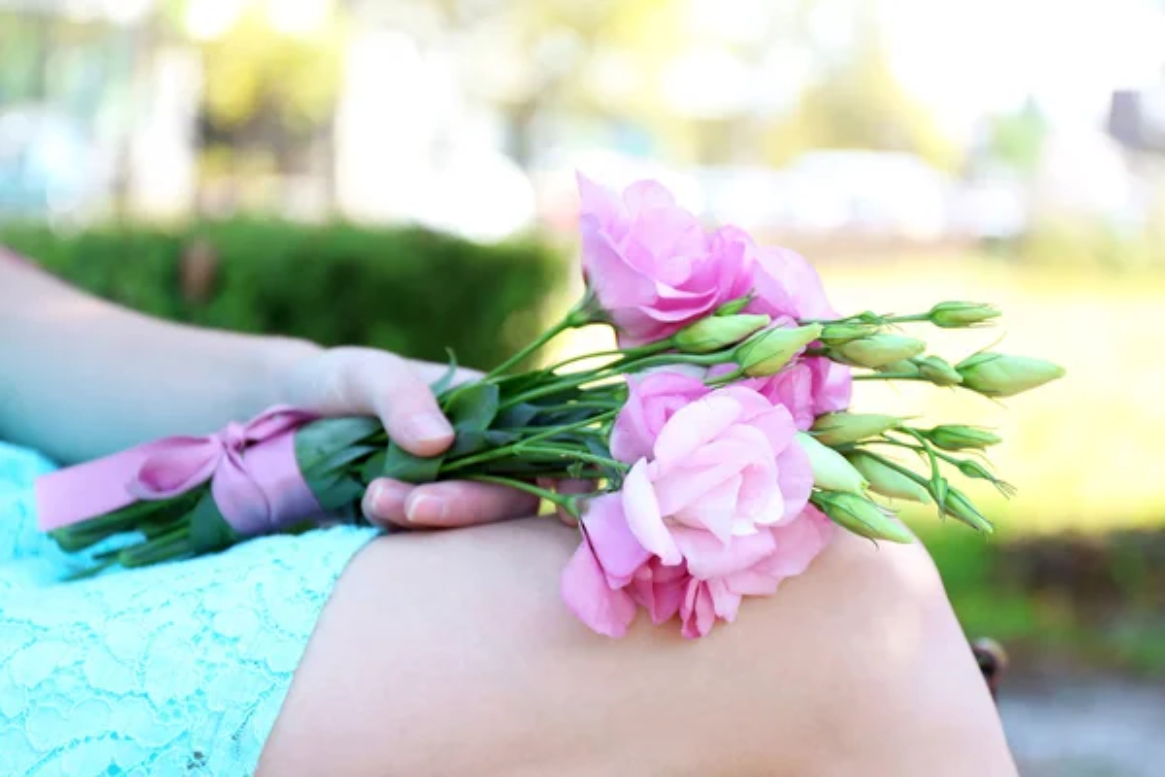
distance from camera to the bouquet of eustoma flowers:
764 millimeters.
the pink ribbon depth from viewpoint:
916 millimeters.
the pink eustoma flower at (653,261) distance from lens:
815 millimeters.
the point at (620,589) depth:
767 millimeters.
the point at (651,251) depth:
816 millimeters.
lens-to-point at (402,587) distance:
805 millimeters.
